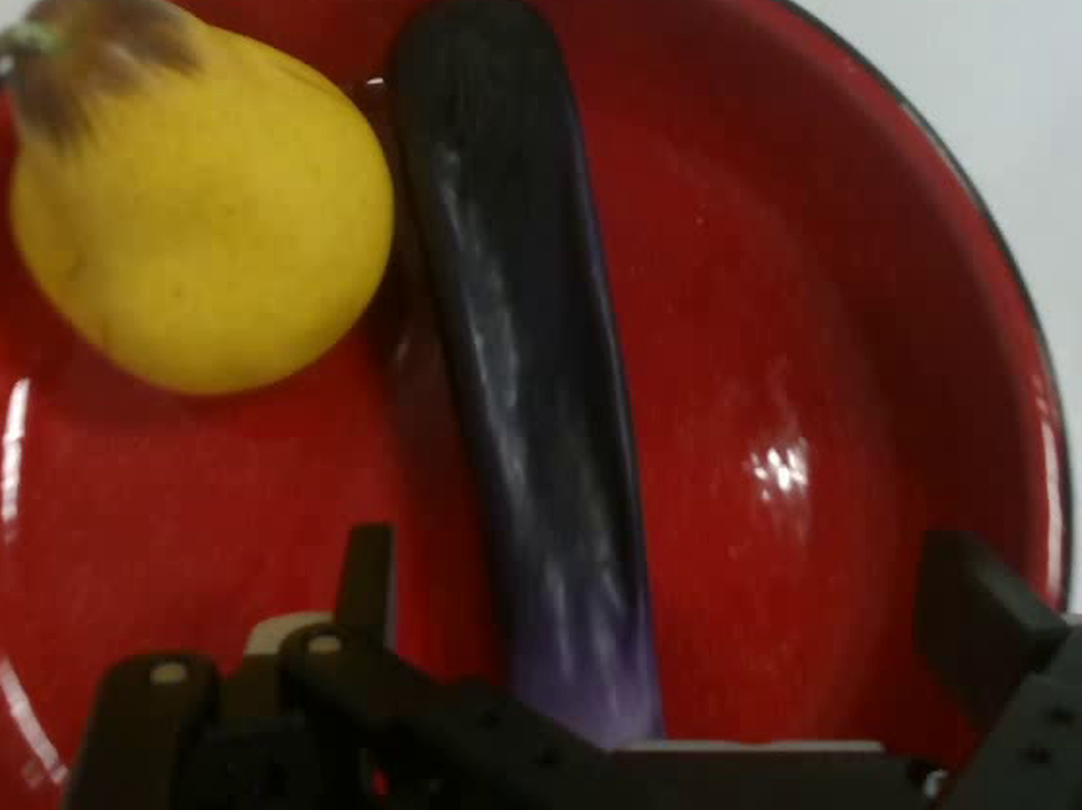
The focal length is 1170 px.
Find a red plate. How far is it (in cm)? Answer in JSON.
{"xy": [811, 265], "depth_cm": 26.2}
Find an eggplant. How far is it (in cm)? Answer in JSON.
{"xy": [517, 327], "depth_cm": 23.8}
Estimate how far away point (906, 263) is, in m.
0.246
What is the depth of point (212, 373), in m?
0.233
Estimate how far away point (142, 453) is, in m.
0.262
